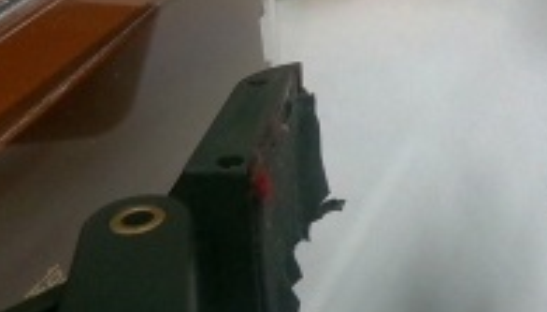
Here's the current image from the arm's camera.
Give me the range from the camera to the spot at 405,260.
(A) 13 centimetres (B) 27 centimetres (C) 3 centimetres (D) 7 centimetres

(A)

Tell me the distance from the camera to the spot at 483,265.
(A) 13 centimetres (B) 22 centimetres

(A)

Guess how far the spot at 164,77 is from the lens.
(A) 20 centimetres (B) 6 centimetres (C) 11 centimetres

(C)

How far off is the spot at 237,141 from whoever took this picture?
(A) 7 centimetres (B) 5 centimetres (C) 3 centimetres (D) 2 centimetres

(A)

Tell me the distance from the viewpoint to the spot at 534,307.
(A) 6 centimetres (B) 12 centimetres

(B)

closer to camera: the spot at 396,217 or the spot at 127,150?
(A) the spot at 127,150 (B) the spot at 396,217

(A)

